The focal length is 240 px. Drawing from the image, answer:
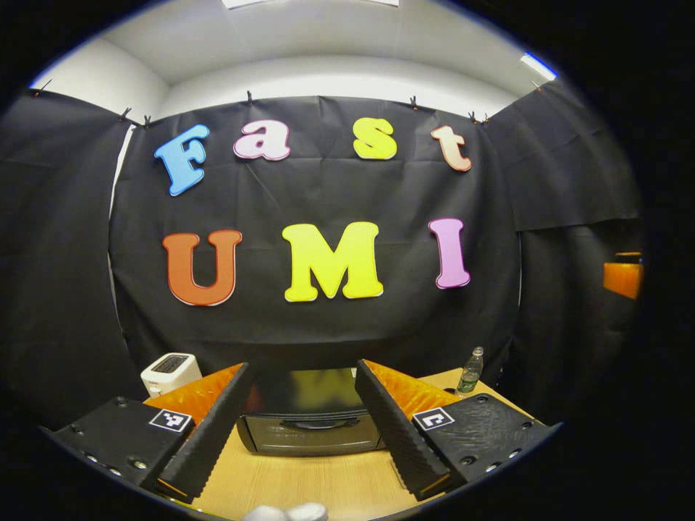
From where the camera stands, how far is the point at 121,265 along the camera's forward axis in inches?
22.52

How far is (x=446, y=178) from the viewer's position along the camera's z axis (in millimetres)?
907

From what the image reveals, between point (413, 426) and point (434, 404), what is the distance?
0.022 metres

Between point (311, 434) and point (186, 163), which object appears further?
point (186, 163)

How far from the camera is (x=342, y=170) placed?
2.767 feet

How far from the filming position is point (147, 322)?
2.009 feet

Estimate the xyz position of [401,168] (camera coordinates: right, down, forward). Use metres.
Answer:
(0.240, -0.433, 0.882)

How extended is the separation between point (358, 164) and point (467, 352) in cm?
103.9

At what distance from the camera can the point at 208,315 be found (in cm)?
70.1

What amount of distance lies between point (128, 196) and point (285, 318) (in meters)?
0.882

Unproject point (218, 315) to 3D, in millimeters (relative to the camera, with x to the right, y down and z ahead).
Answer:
(-453, 225, 712)

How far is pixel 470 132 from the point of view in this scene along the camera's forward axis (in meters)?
0.943

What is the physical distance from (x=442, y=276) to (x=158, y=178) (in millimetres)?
1265

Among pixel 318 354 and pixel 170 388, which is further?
pixel 318 354

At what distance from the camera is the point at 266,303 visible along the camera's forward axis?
762 mm

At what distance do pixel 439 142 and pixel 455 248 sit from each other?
1.885ft

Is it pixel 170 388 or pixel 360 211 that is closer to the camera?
pixel 170 388

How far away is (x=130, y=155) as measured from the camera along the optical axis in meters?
0.585

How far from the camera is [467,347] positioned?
2.908ft

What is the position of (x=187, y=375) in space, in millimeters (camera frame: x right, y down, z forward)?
(-456, 395, 483)

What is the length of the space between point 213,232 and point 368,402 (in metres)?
0.824

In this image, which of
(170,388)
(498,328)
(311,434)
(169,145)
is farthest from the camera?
(498,328)

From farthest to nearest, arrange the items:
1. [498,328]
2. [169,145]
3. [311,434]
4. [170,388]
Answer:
[498,328]
[169,145]
[170,388]
[311,434]
